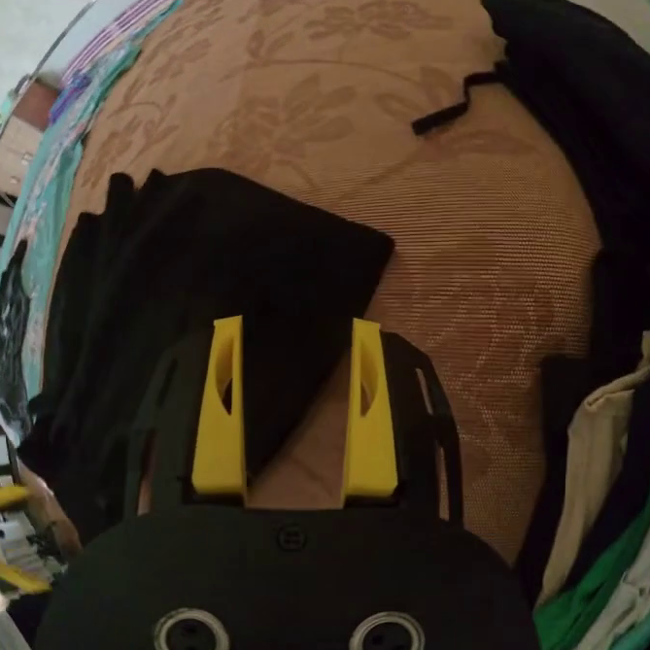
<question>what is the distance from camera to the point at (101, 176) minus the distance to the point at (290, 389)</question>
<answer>166 mm.</answer>
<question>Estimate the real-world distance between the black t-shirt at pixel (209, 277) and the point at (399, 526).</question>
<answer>217 mm.</answer>
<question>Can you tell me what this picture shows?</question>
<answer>A black gripper with two yellow fingers is held over a black cloth on a brown patterned surface, with more fabric items around the edges.</answer>
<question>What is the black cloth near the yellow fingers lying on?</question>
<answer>The brown patterned surface</answer>
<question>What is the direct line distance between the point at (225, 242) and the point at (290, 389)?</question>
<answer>130 mm.</answer>
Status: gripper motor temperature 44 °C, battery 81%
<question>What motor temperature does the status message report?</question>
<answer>44 °C</answer>
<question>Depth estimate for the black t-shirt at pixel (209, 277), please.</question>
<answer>214 mm.</answer>
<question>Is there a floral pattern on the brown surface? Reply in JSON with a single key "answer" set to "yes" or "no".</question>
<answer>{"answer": "yes"}</answer>
